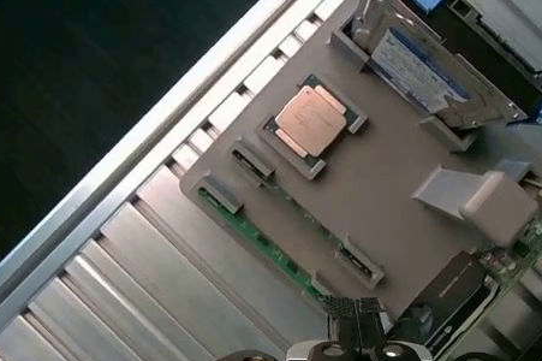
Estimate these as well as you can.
### Give me the width of the processor chip located at [311, 120], please. Tell me briefly.
About 4 cm across.

### i need the depth for the processor chip located at [311, 120]
Tell me briefly.
Estimated at 35 cm.

